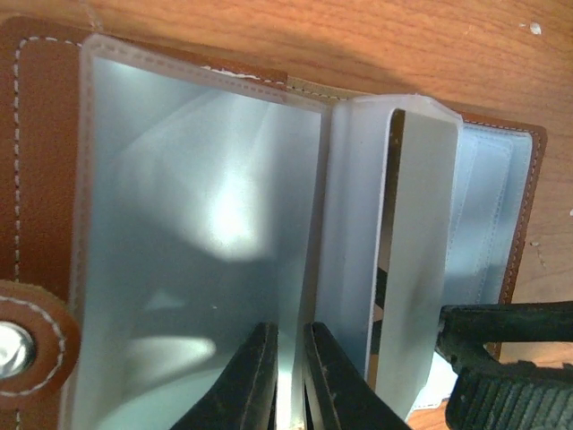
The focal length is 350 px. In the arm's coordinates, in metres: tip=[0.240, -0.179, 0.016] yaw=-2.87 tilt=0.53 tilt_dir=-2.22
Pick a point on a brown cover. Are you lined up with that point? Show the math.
Brown cover: pixel (38, 54)
Where the gripper would land: (284, 340)
Offset right in the picture ~ -0.052 m
Offset up in the picture ~ 0.070 m
Picture right, in the arm's axes = (cos(yaw), sin(yaw)) = (cos(-2.87), sin(-2.87)) = (-0.963, -0.268)
Picture up, in the arm's axes = (-sin(yaw), cos(yaw)) = (0.268, -0.963)
Move = offset right * picture right + offset up * picture up = -0.052 * (-0.963, -0.268) + 0.070 * (0.268, -0.963) = (0.069, -0.053) m
Target = tip + move = (0.240, -0.179) + (0.069, -0.053) = (0.309, -0.232) m
Length of the move = sqrt(0.069**2 + (-0.053)**2) = 0.087 m
Lined up (within 0.02 m)? 0.087 >= 0.02, so no
